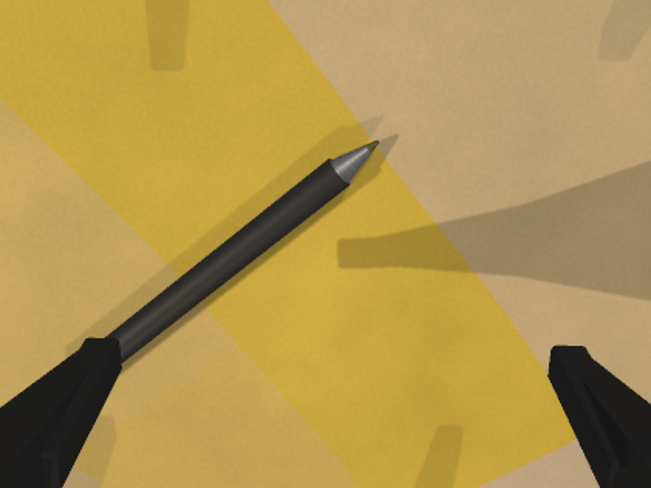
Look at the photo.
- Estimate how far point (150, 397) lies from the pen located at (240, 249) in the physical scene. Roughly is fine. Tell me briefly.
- Somewhere around 51 millimetres.
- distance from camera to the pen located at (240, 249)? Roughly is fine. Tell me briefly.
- About 170 millimetres.
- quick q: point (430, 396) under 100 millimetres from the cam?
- no
